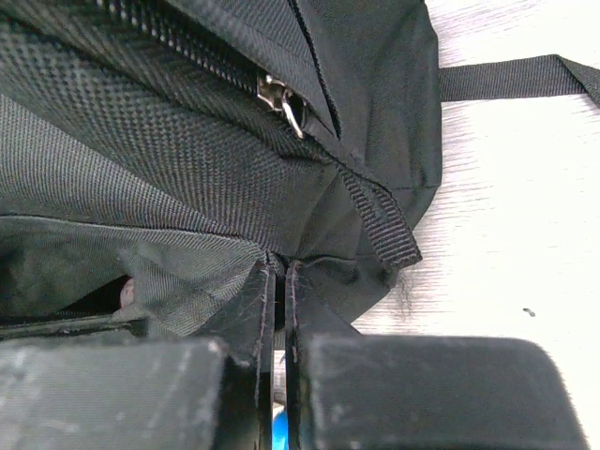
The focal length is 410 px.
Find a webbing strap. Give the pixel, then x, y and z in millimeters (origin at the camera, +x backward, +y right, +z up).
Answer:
[546, 75], at (-243, 146, 89)

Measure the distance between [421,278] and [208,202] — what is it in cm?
17.3

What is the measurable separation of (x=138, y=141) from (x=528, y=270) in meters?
0.21

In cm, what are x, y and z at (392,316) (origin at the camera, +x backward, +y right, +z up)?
(-25.8, 5.8, -5.8)

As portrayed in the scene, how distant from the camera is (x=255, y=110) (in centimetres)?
11.0

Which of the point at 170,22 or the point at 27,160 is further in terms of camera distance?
the point at 27,160

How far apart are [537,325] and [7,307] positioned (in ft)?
0.99

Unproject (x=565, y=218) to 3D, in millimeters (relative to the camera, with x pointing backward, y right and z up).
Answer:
(-223, 145, 3)

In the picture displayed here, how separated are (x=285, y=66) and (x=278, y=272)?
0.206 ft

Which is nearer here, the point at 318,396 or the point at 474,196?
the point at 318,396

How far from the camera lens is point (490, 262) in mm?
237

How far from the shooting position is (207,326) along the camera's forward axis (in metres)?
0.09

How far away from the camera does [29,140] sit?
14.3cm

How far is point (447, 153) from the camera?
263 millimetres

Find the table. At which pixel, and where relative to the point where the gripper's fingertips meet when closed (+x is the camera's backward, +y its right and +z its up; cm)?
(546, 282), offset (-7.3, 14.0, -1.4)

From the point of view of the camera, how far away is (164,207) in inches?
5.78

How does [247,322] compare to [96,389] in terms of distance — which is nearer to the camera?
[96,389]

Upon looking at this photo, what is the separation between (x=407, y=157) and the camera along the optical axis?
0.877ft

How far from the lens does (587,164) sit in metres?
0.22
